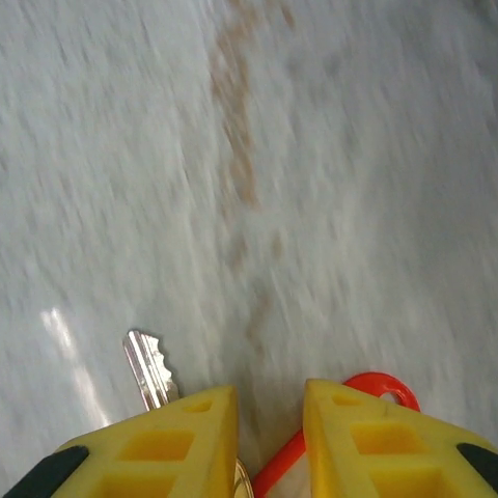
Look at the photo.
Taking min over x of the image's centre point and the red-and-white tag at (381,388), which would be picked, the object or the centre? Format: JSON
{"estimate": "the centre"}
Which is horizontally closer to the right edge of the image, the red-and-white tag at (381,388) or the silver blade? Format: JSON
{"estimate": "the red-and-white tag"}
Once the photo is flipped left to right, which side of the frame holds the silver blade, left or right? Format: JSON
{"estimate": "right"}
